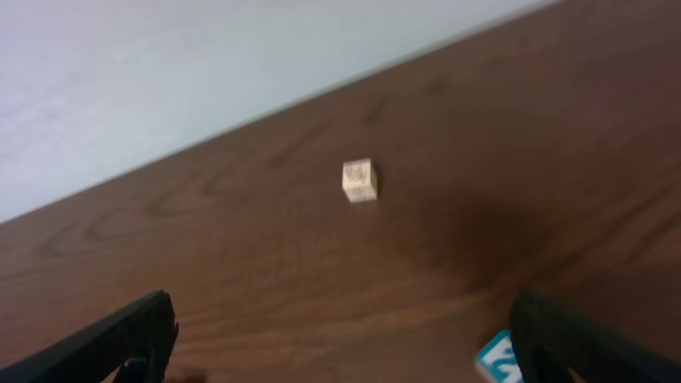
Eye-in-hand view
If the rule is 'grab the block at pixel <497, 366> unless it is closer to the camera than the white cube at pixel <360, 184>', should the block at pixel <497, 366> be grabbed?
no

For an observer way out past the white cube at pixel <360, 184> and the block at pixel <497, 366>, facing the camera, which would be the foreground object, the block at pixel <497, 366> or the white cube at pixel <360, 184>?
the white cube

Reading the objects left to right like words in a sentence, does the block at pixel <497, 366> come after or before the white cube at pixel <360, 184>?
after

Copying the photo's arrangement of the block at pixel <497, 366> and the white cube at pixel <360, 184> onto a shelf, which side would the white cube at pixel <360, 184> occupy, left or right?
left

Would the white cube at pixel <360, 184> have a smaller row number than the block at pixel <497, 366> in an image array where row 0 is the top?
yes

